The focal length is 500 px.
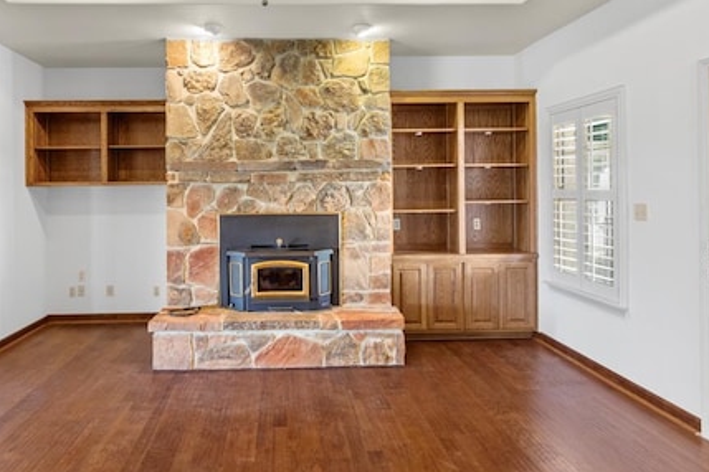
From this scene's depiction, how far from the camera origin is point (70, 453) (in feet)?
8.87

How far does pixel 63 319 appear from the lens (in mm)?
5184

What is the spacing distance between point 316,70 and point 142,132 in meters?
2.18

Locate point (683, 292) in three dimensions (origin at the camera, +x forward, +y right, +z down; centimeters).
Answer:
(337, 197, 33)

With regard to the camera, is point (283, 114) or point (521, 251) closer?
point (283, 114)

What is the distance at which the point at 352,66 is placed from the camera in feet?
14.2

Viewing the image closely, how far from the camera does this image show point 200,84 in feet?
13.5

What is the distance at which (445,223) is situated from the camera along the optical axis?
5.39 metres

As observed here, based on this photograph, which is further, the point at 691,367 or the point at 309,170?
the point at 309,170

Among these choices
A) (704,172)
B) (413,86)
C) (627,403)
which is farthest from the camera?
(413,86)

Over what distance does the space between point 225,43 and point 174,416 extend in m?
3.00

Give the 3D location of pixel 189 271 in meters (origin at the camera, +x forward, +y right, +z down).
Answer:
(4.25, -1.46, 0.31)

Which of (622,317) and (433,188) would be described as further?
(433,188)

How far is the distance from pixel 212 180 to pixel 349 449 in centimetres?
244

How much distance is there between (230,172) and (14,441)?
7.97 ft

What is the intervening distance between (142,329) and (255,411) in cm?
236

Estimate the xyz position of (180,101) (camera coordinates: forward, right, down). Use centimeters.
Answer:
(409, -152, -117)

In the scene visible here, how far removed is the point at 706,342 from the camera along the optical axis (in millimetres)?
3239

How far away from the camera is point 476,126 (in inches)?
207

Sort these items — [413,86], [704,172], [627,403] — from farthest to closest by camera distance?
[413,86]
[627,403]
[704,172]

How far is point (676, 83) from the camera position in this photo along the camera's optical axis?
3277 mm

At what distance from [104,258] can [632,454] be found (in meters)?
4.83

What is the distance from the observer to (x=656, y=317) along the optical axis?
360 centimetres
